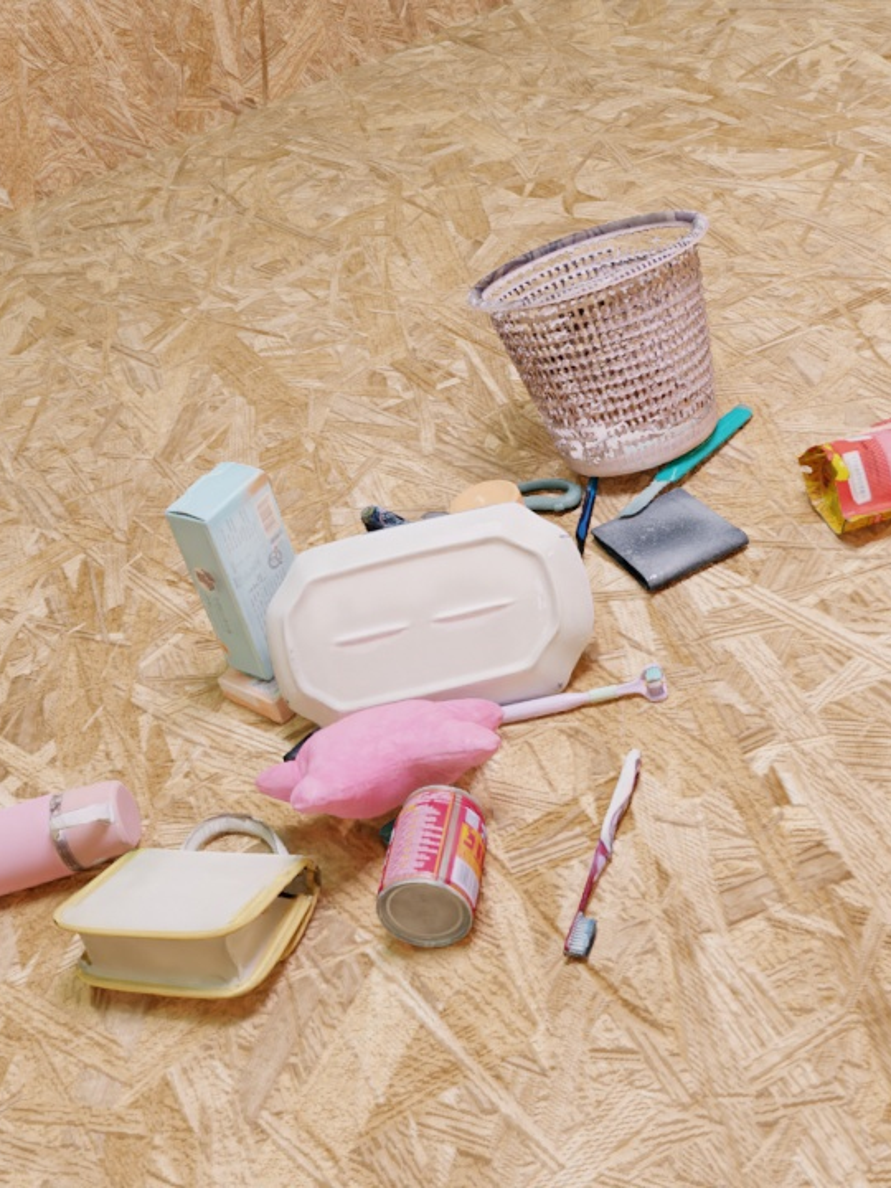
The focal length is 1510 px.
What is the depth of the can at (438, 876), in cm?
102.9
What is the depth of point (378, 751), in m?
1.08
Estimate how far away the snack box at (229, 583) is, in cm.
125.8
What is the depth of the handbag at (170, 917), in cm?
109.0
